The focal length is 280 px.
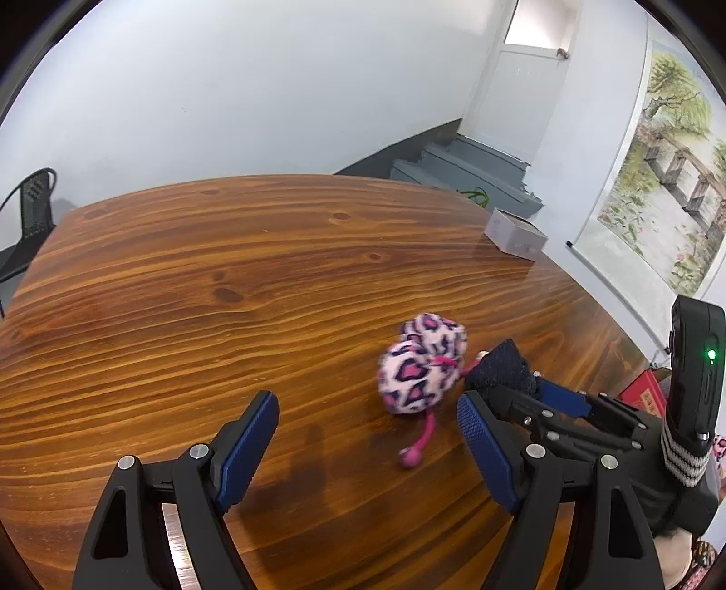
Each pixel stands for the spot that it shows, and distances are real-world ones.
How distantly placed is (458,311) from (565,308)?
0.818 ft

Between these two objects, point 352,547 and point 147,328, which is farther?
point 147,328

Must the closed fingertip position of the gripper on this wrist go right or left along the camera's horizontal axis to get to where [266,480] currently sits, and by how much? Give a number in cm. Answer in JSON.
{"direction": "left", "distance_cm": 5.5}

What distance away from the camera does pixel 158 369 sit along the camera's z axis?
0.152 metres

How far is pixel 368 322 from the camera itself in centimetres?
23.9

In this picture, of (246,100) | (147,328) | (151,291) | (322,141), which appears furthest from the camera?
(322,141)

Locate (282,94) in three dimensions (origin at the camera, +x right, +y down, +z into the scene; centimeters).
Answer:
(-47.1, -124.5, 111.8)

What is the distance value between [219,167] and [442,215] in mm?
1426

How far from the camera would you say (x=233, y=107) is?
1055 mm

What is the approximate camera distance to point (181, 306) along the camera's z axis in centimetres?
19.7

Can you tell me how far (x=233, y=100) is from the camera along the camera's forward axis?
1.028 metres

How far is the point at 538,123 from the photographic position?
1151 millimetres

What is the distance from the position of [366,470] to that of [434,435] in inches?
2.11

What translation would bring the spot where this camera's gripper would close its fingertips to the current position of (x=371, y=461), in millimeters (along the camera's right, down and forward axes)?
(3, 50, 21)

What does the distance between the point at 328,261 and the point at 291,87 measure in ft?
4.985

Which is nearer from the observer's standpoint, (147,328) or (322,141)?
(147,328)

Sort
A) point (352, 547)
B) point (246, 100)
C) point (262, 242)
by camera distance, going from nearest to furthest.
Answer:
point (352, 547) < point (262, 242) < point (246, 100)

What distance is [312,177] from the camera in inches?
19.65

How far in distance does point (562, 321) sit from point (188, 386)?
45.1 centimetres

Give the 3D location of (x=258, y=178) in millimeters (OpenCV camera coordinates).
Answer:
(-203, -263, 446)

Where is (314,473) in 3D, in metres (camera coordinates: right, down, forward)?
(-0.030, 0.087, 0.138)

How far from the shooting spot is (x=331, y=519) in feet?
0.396

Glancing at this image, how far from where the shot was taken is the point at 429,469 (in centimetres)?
15.5

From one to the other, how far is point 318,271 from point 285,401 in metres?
0.148

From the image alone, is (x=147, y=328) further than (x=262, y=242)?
No

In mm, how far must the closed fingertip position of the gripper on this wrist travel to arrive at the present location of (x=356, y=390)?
59

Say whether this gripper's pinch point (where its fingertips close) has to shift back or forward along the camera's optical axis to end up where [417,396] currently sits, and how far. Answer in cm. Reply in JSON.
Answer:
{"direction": "forward", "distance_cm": 2.8}
